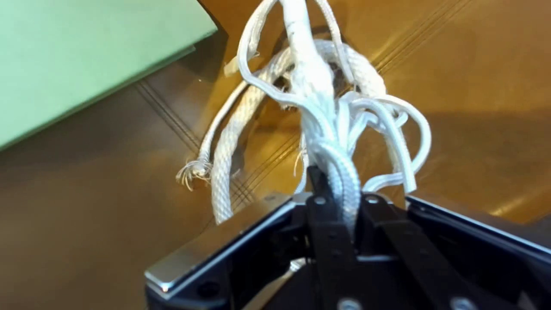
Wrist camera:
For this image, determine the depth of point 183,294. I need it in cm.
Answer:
8.3
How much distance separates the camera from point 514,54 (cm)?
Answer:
29.0
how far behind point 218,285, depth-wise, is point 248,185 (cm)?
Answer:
26.2
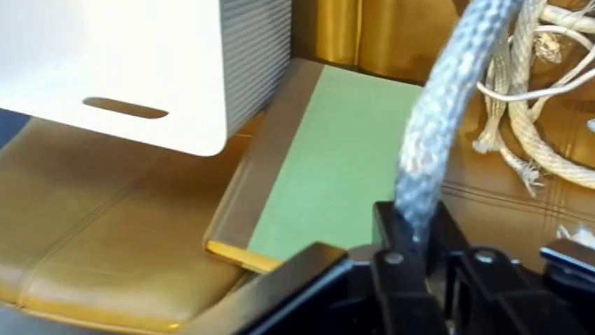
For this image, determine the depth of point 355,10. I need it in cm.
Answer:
51.2
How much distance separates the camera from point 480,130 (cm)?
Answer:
51.0
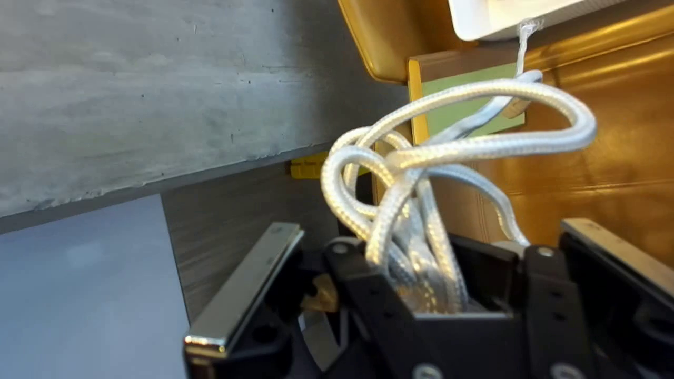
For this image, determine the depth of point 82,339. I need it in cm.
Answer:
109.1
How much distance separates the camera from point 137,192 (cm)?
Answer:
51.5
